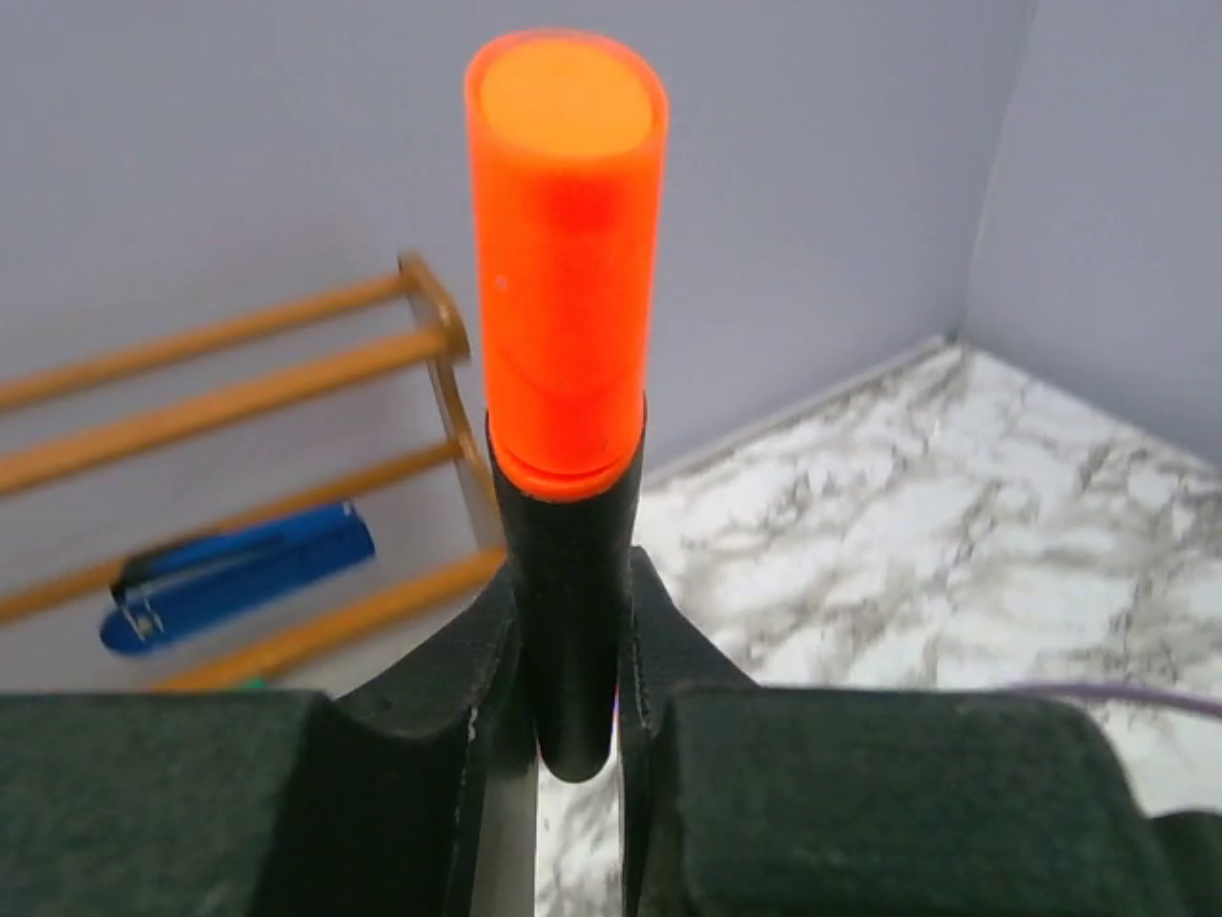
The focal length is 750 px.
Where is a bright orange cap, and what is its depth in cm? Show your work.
Pixel: (566, 109)
Edge pixels: (478, 265), (652, 265)
Size in the image = 652 - 478 = 174 px
True size: about 1.4 cm
Distance from the camera = focal length * true size / size in the image = 750 * 1.4 / 174 = 6.0 cm
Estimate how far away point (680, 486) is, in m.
0.74
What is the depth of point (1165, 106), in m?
0.65
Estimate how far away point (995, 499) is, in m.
0.68
